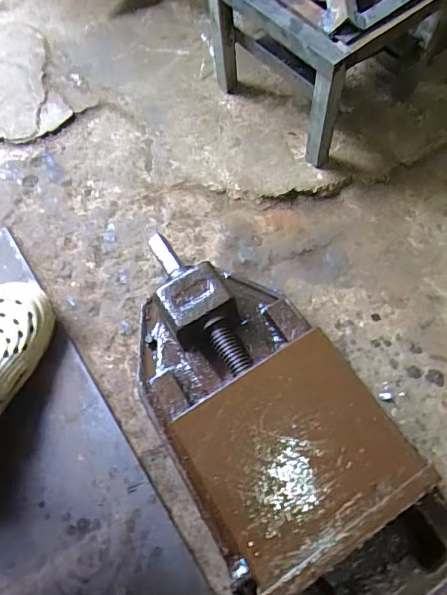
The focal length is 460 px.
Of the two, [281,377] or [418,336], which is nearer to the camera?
[281,377]

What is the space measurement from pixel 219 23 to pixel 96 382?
1.717 ft

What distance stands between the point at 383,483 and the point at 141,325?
1.075ft

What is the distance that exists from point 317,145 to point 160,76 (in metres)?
0.33

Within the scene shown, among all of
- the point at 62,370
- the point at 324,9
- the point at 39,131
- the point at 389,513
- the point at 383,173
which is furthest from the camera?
the point at 39,131

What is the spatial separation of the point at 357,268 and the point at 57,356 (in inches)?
16.62

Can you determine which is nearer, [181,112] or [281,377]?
[281,377]

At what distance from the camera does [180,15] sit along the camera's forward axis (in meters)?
0.83

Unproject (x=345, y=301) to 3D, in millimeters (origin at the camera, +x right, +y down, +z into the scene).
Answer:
(164, 4, 623)

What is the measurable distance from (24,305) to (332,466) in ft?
1.29

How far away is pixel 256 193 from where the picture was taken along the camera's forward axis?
0.68m

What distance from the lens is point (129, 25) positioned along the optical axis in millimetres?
858

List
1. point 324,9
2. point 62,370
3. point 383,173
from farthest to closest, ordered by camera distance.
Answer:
point 383,173
point 62,370
point 324,9

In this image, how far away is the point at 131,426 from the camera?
0.57 meters

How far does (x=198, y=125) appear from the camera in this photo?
73.6 cm

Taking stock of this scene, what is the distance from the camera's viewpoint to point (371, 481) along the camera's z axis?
42.3 centimetres

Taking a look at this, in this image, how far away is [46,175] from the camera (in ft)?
2.44

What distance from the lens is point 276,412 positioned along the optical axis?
44.9 cm

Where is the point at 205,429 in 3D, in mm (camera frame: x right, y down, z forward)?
(-17, 123, 444)

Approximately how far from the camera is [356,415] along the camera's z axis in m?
0.45

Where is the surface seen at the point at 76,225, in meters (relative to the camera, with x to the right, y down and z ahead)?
(-0.224, -0.110, 0.695)

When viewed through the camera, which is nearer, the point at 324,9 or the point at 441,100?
the point at 324,9

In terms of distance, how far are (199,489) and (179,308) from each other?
0.20 m
